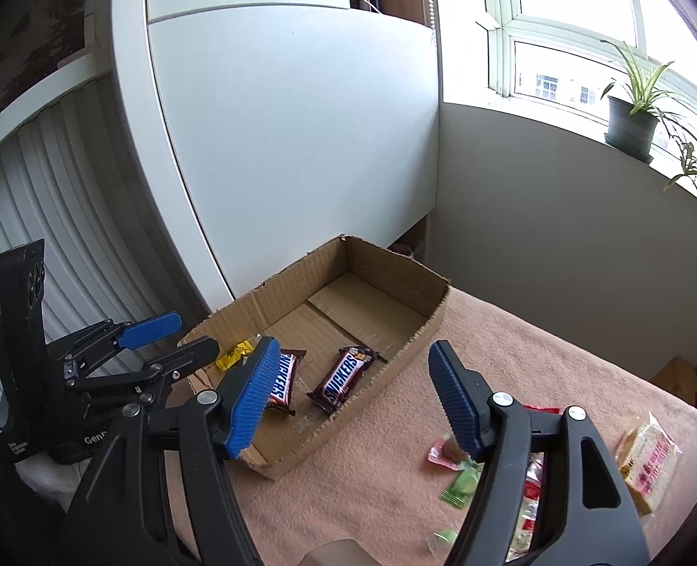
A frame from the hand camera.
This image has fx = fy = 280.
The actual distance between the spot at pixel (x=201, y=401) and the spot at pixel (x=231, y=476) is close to 20.0cm.
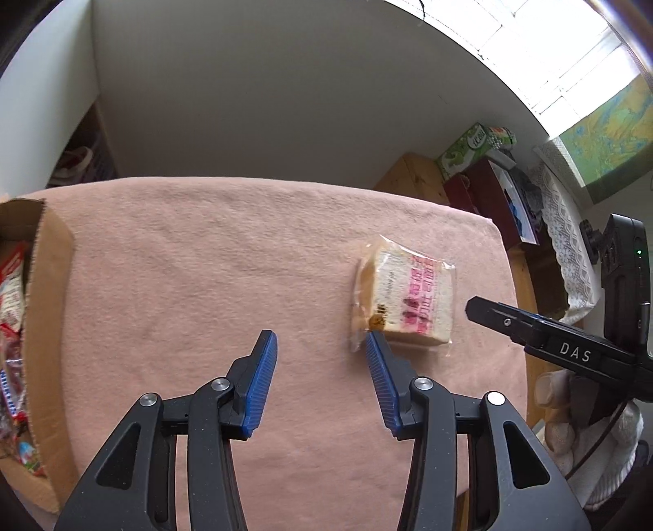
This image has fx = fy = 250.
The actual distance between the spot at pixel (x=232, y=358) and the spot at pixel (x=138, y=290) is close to 9.5cm.
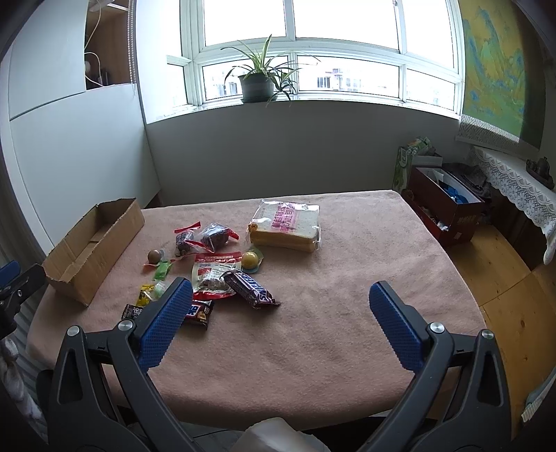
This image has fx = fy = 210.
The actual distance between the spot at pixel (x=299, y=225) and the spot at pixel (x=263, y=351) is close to 19.0cm.
